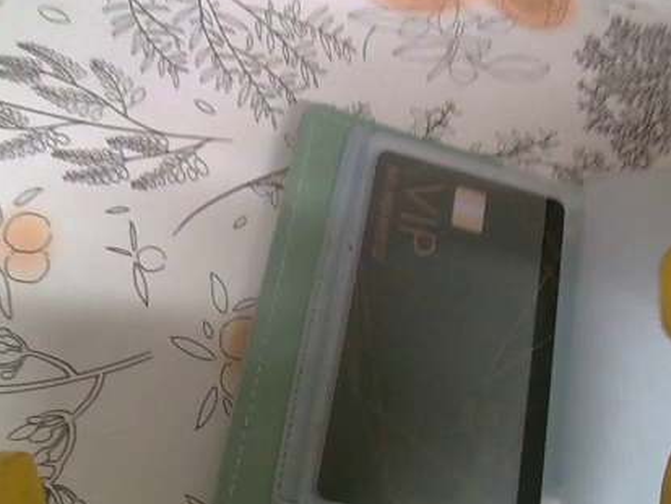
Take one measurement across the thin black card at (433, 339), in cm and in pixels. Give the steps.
Actual size ≈ 5.3 cm
Edge pixels: (346, 323), (550, 361)
Size in pixels = √((550 - 346)² + (361 - 323)²) = 208 px
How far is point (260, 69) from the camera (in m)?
0.177
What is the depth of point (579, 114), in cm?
19.5
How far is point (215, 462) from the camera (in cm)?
14.4
